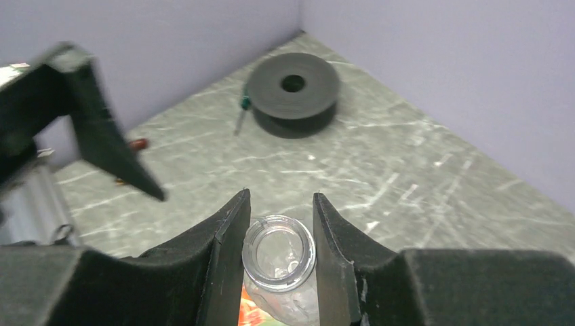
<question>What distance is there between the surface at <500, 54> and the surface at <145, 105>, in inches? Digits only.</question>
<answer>27.6</answer>
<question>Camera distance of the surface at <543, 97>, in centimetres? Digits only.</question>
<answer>46.1</answer>
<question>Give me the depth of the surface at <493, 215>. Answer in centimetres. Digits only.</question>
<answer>52.3</answer>
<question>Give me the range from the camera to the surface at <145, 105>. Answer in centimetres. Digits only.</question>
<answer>66.5</answer>
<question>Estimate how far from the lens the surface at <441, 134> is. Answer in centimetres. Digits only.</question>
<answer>62.2</answer>
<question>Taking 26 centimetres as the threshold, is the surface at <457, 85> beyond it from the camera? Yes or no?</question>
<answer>yes</answer>
